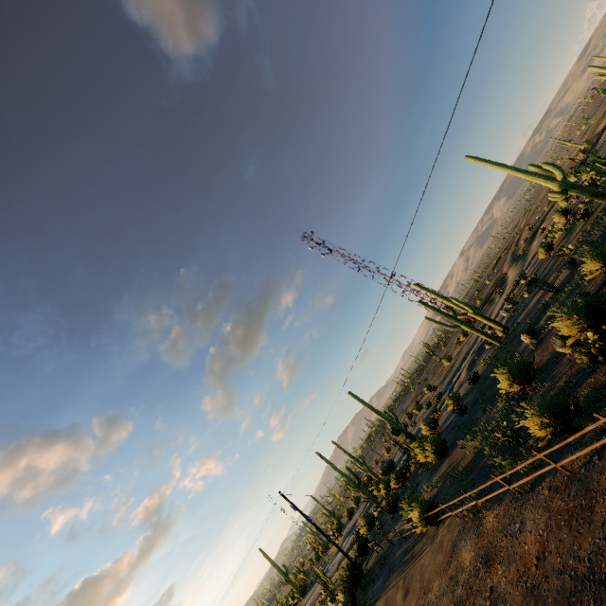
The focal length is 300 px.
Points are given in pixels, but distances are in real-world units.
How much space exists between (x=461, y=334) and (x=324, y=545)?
2194 inches

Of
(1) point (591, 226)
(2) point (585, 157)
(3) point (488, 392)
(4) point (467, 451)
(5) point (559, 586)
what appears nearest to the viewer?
(5) point (559, 586)

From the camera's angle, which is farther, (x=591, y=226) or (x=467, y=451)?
(x=591, y=226)

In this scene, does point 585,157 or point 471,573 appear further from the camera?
point 585,157

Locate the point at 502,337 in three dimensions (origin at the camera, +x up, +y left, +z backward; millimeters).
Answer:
(-3436, -19817, -30125)

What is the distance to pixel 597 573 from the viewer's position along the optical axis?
629cm

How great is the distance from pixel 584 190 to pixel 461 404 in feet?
59.2

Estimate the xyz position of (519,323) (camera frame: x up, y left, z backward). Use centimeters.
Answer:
(-179, -1906, -2669)

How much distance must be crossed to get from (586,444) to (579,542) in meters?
3.12

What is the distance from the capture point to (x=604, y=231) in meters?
20.9

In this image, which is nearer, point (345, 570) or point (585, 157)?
point (345, 570)

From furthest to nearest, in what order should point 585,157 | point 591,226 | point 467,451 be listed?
point 585,157 > point 591,226 > point 467,451

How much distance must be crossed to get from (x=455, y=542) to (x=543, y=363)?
10.3m

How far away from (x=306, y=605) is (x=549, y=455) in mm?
49880

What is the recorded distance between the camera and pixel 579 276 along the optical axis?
65.6ft

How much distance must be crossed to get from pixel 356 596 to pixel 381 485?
14626 mm

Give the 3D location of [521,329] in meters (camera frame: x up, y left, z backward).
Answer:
(-2.28, -18.40, -25.55)

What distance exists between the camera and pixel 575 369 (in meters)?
12.9

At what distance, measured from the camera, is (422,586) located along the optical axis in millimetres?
13680

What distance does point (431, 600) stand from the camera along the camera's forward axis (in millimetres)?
12078

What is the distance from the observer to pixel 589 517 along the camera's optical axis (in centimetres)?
737

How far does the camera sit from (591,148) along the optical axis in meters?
66.2

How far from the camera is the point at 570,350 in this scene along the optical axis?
564 inches
